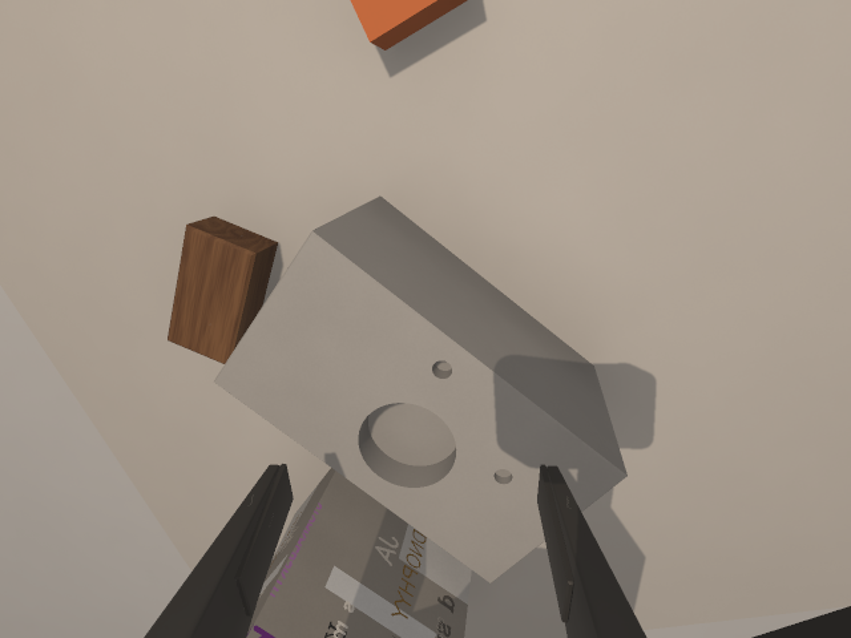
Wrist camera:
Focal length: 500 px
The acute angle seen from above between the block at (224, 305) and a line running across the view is 70°.
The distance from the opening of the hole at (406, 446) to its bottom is 11mm.
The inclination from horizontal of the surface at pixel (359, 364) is 0°.
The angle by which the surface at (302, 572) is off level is 90°.
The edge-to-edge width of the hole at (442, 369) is 6mm.
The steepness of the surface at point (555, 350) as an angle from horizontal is 90°.
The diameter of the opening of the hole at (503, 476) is 6mm.
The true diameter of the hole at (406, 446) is 31mm.
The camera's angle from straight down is 23°.
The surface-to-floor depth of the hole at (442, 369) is 5mm.
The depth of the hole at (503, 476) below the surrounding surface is 3mm.
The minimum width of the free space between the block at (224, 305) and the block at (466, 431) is 18mm.
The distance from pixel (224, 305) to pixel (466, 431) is 120mm.
